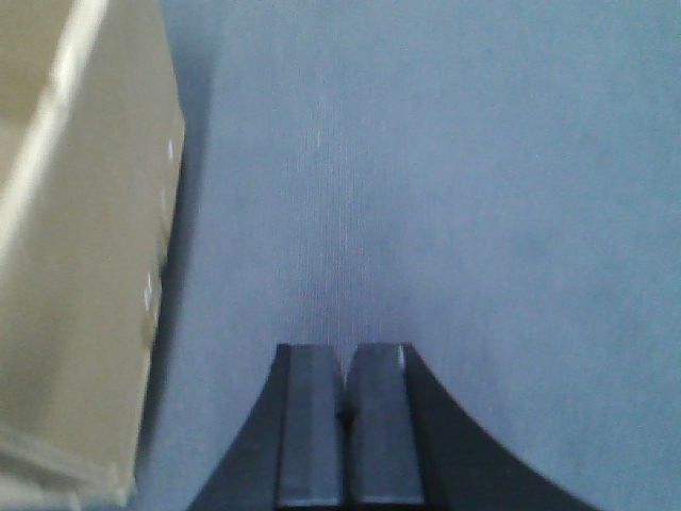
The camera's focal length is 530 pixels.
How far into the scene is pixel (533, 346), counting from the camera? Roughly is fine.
15 in
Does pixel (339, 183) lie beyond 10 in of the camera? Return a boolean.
true
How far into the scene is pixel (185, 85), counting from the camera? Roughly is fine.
20 in
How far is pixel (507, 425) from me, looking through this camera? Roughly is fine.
14 in
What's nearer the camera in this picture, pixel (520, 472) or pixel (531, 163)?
pixel (520, 472)
